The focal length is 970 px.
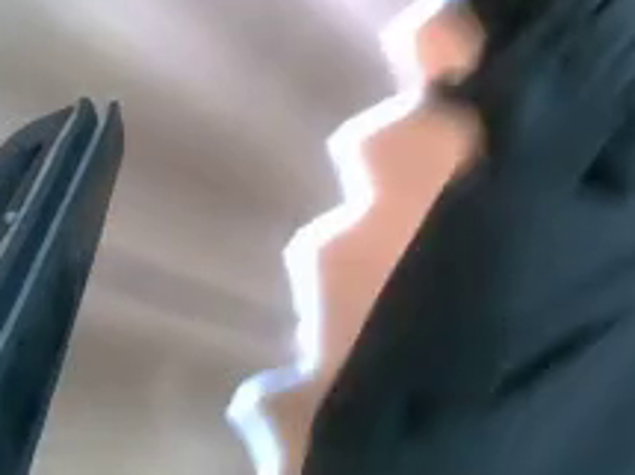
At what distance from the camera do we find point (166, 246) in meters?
1.148

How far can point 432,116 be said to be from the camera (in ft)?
4.803

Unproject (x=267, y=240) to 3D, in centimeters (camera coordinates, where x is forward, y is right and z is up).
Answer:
(134.9, -6.5, -0.2)

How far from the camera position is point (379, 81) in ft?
4.708

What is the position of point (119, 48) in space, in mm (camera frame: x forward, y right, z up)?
(954, -192, 188)

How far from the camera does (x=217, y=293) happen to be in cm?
128.8

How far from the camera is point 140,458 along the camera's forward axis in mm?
1270

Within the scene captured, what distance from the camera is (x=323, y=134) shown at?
1.364 metres

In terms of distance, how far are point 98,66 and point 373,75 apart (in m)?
0.562

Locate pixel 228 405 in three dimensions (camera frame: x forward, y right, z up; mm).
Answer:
(1422, -123, -240)

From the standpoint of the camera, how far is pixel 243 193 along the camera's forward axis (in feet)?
4.142

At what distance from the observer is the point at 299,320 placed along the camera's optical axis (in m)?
1.482

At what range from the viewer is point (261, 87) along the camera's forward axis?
3.929ft
